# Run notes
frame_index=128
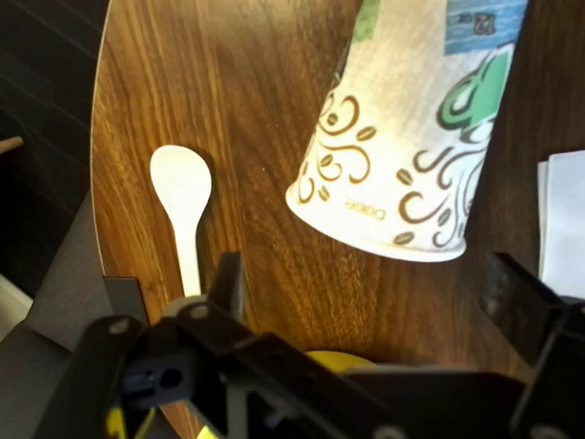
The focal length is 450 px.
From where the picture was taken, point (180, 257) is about 11 in away.
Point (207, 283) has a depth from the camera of 12 in.
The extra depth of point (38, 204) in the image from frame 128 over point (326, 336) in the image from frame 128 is 50 in.
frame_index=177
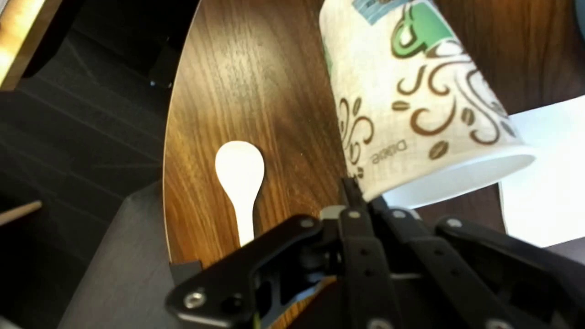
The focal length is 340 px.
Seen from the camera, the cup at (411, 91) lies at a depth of 5 in.
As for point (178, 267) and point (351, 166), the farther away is point (178, 267).
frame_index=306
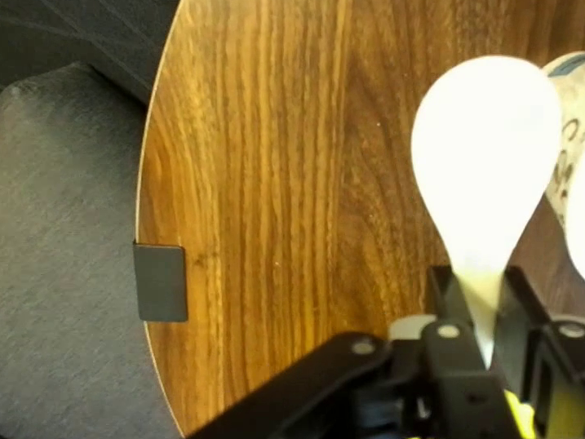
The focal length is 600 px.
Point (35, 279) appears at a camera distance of 43 in.
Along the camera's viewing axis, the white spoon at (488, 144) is 6 in out.
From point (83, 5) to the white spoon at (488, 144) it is 52 in.
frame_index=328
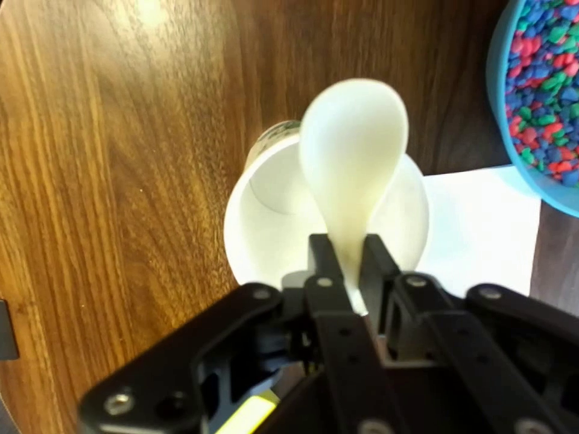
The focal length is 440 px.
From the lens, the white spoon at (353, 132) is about 6 in away.
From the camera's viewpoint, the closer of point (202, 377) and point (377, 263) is point (202, 377).
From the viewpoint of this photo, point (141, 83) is 10 in away.
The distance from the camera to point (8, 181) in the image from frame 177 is 53 in.
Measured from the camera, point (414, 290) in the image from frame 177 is 4 in away.
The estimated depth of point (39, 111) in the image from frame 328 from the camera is 10 in.
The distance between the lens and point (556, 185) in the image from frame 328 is 10 in.
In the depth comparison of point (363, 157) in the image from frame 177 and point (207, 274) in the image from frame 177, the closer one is point (207, 274) in the image from frame 177.
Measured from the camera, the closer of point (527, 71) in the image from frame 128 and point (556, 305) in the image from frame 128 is point (556, 305) in the image from frame 128.
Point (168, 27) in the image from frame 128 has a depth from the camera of 9 in.
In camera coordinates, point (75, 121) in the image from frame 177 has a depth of 51 in.
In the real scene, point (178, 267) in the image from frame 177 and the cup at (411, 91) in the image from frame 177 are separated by 10 in, point to point.
